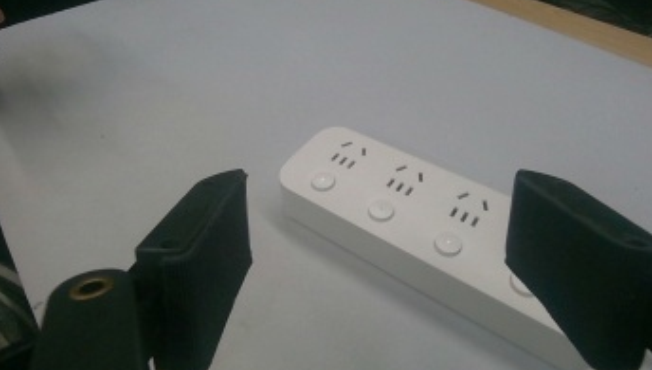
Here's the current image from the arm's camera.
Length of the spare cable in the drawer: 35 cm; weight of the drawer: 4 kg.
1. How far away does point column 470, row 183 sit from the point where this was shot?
It's 25.1 cm away.
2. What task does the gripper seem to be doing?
Reaching for a power strip
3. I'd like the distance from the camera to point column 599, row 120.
The depth is 33.1 cm.
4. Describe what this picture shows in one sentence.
Two dark gripper fingers are positioned over a white power strip with sockets and round buttons, lying on a pale surface.
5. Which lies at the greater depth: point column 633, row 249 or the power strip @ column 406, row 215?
The power strip @ column 406, row 215 is further away.
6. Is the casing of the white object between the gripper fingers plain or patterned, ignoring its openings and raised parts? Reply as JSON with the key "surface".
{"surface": "plain"}
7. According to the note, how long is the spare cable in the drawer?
35 cm
